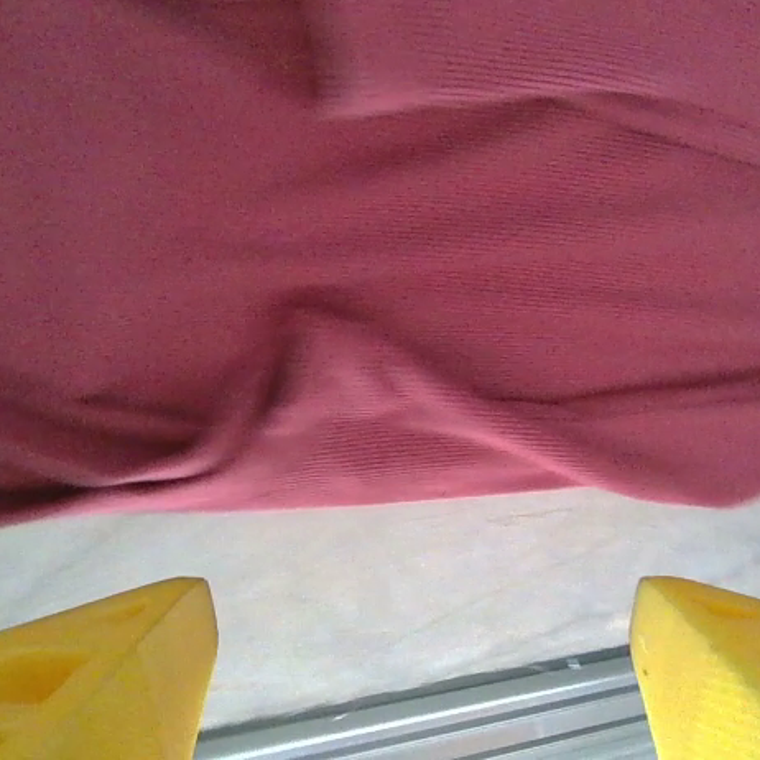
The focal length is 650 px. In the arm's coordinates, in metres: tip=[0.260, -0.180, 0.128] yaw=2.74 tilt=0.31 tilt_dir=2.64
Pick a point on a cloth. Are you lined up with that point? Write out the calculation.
Cloth: pixel (346, 237)
Going straight down, the gripper lands at: (303, 318)
Error right in the image ~ 0.014 m
Error up in the image ~ 0.023 m
Image right, in the arm's axes = (cos(yaw), sin(yaw)) = (cos(2.74), sin(2.74)) = (-0.920, 0.391)
Image up, in the arm's axes = (-sin(yaw), cos(yaw)) = (-0.391, -0.920)
Move = error right * image right + error up * image up = 0.014 * (-0.920, 0.391) + 0.023 * (-0.391, -0.920) = (-0.022, -0.016) m
Goal = tip + move = (0.260, -0.180) + (-0.022, -0.016) = (0.238, -0.196) m
Distance to move = sqrt((-0.022)**2 + (-0.016)**2) = 0.027 m
Lined up (within 0.02 m)? 0.027 >= 0.02, so no
